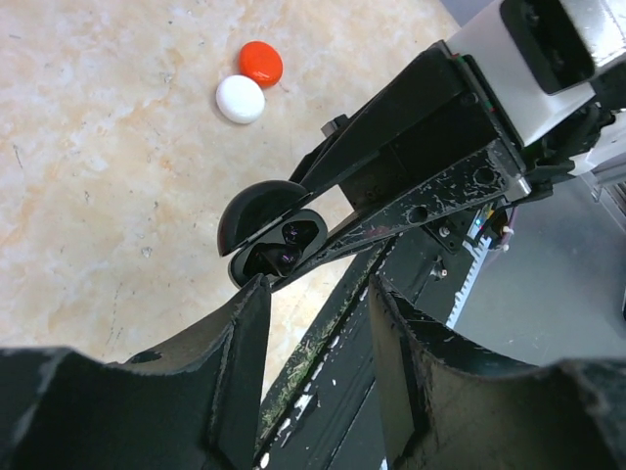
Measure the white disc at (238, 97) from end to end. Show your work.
Real size ≈ 4.7 cm
Edge pixels: (222, 81), (258, 116)
Size in pixels = √((258 - 222)² + (116 - 81)²) = 50 px
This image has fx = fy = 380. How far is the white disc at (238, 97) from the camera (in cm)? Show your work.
Depth = focal length × real size / size in pixels = 380 × 4.7 / 50 = 35.7 cm
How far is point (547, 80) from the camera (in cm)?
14.5
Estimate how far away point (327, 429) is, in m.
0.370
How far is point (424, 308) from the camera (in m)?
0.454
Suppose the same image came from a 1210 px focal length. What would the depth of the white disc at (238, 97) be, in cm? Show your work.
Depth = focal length × real size / size in pixels = 1210 × 4.7 / 50 = 113.7 cm
